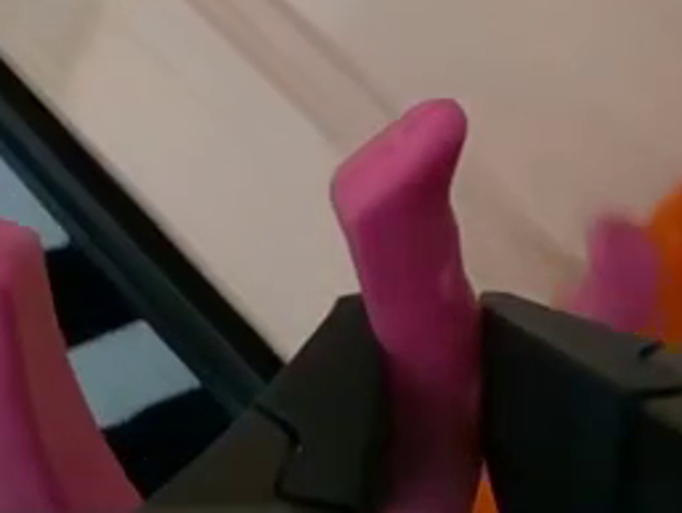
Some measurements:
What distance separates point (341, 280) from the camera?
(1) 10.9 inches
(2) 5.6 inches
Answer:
1
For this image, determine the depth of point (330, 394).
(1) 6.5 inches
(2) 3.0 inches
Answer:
2
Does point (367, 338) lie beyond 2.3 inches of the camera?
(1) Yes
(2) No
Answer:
1
